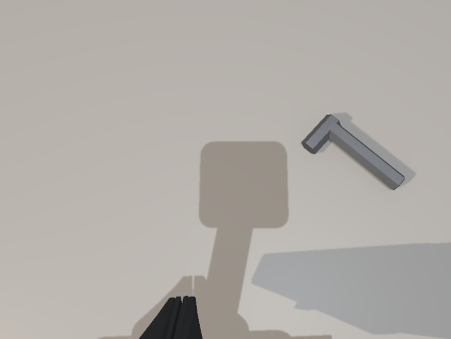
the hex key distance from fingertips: 10 cm
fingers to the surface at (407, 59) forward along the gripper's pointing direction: 8 cm
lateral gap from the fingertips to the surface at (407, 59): 10 cm to the right
